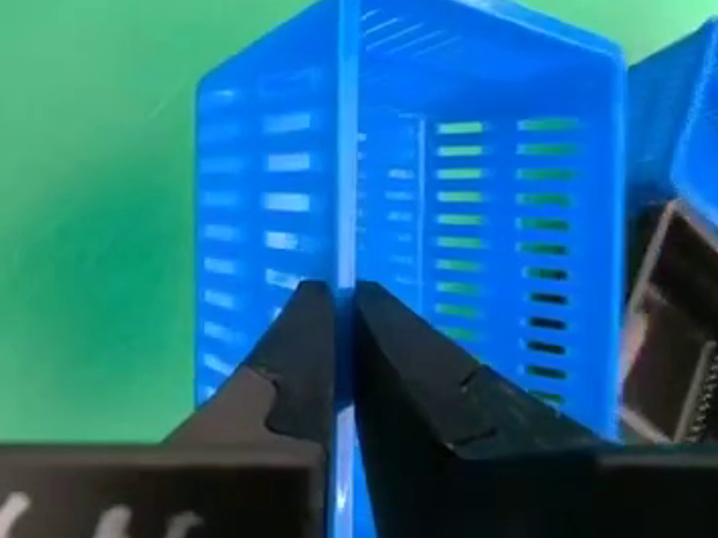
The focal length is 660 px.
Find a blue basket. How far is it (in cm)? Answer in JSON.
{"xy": [411, 122], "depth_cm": 19.9}
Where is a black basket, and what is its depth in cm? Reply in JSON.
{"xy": [716, 352], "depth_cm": 39.4}
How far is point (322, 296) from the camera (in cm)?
9.8
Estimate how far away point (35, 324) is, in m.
0.24
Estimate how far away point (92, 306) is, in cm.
25.4
